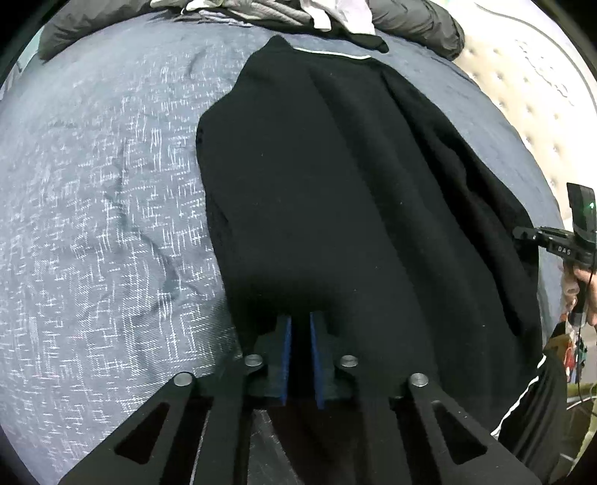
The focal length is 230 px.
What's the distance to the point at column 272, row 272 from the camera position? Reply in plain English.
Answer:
Its depth is about 5.7 inches.
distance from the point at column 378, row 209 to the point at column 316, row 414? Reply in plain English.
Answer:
Looks like 6.1 inches.
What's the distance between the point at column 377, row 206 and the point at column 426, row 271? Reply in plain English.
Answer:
Looks like 2.6 inches.
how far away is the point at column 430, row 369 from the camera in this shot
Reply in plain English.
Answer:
It's about 5.6 inches away.
